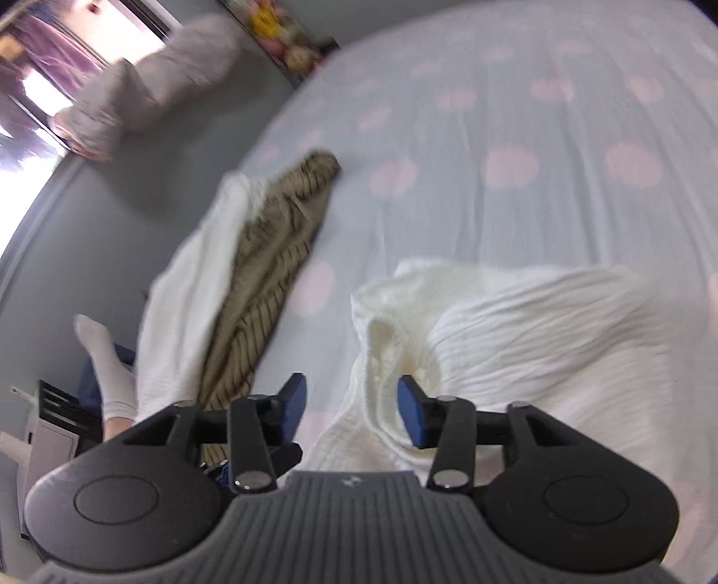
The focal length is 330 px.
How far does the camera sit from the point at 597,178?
0.854 feet

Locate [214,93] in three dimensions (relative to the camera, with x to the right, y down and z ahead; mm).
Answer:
(-749, -1105, 1424)

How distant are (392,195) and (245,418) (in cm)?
37.1

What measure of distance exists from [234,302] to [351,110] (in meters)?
0.462

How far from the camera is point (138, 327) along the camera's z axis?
1277 millimetres

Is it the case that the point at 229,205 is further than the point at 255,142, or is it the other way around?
the point at 255,142

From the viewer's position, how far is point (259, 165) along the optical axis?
71.9cm

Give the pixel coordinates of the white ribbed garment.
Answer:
(530, 328)

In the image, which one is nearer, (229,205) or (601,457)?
(601,457)

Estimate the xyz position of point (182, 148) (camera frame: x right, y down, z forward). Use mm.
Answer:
(-835, -745, 1354)

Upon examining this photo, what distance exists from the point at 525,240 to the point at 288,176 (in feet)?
1.294

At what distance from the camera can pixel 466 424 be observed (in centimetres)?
7.8

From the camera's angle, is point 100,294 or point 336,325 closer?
point 336,325

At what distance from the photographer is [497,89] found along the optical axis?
0.410 m

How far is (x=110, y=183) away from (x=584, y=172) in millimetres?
1572

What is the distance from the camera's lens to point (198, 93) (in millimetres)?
1289

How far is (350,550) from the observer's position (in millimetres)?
42

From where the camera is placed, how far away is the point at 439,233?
0.337m
